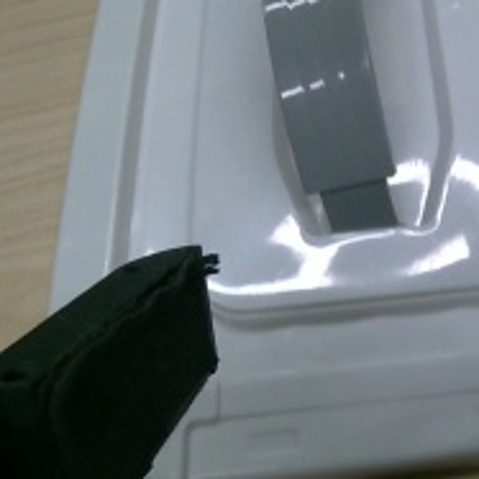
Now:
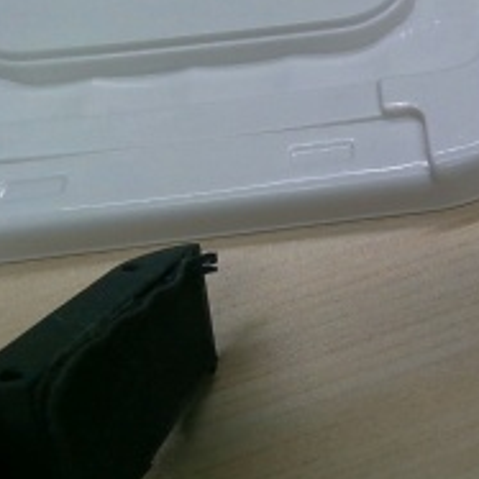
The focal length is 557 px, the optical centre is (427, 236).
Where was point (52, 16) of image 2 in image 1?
[263, 273]
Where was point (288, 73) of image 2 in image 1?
[457, 323]
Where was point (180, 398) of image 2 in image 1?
on the gripper
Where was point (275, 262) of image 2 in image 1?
out of view
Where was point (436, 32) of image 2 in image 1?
out of view
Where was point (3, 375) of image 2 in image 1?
on the gripper
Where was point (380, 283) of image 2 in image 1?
out of view
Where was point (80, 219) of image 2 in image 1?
[313, 470]
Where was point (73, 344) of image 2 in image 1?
on the gripper
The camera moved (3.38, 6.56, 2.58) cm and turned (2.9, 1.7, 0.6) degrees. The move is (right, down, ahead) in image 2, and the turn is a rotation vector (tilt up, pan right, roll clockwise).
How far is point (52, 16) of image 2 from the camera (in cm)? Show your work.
In image 1: (263, 273)
Lens distortion: too large to triangulate
Estimated depth ≈ 11.9 cm
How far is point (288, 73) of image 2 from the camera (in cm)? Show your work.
In image 1: (457, 323)
Lens distortion: small
With the camera's turn undone = (457, 323) rotated by (-2.9, -1.7, -0.6) degrees = (442, 352)
Shift in y = 352 - 73 = 279 px
Pixels from centre = 352 - 236 = 116 px
Depth = (focal length × move down - pixels from centre × move ahead) / shift = (557 × 6.56 - 116 × 2.58) / 279 = (3653.92 - 299.28) / 279 = 3354.64 / 279 = 12.0 cm
